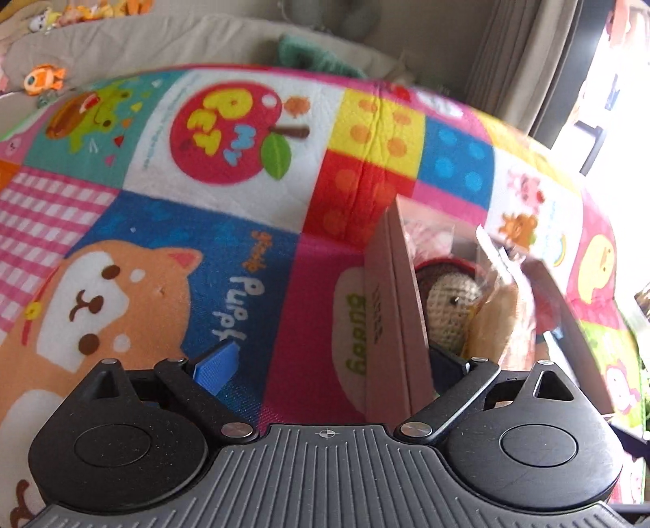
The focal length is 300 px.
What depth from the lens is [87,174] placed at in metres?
0.245

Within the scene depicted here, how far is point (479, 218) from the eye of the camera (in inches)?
12.29

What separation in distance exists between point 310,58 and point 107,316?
2.470 feet

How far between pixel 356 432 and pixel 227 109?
311 millimetres

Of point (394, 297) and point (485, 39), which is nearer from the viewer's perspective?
point (394, 297)

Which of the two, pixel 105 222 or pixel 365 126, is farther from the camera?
pixel 365 126

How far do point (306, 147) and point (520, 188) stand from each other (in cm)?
26.8

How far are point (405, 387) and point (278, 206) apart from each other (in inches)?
8.29

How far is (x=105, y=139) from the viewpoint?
24.8 cm

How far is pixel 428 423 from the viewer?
2.49 inches

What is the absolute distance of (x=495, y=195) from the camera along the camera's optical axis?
1.027ft

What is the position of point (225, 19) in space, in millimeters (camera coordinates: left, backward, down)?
(307, -649, -750)

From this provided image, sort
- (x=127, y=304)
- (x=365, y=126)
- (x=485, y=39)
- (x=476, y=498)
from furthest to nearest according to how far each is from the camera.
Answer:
(x=485, y=39)
(x=365, y=126)
(x=127, y=304)
(x=476, y=498)

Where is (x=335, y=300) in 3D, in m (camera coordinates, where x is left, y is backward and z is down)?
(-0.007, -0.233, 0.025)

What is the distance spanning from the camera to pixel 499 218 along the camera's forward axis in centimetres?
31.6

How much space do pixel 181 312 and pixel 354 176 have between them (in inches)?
7.97

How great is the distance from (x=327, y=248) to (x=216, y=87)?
220 mm

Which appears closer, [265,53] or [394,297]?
[394,297]

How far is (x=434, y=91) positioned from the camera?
2.452ft

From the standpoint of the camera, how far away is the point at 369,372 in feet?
0.604

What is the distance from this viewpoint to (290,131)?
0.279 meters

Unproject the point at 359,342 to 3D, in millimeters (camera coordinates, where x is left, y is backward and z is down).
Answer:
(-23, -210, 52)

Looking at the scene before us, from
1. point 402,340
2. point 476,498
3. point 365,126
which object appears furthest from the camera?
point 365,126
